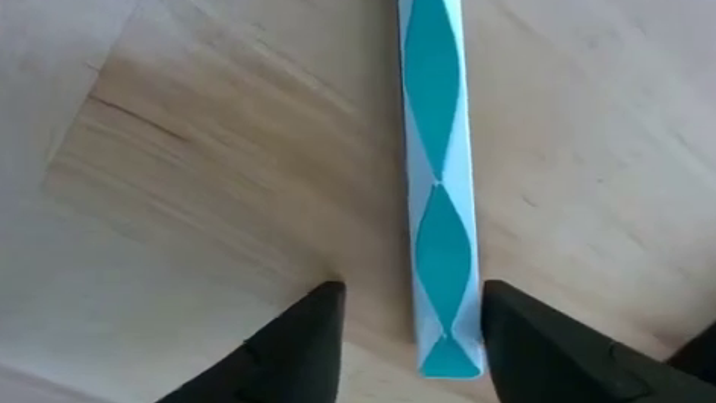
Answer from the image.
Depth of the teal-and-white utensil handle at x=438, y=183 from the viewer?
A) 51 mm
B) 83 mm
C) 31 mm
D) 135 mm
B

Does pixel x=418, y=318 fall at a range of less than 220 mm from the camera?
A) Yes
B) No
A

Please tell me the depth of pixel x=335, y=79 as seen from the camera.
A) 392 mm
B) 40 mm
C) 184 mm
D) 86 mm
D

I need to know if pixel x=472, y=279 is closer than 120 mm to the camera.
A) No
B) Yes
B

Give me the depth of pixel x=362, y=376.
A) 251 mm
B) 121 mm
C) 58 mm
B

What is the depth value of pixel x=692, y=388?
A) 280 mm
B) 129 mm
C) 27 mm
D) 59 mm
D

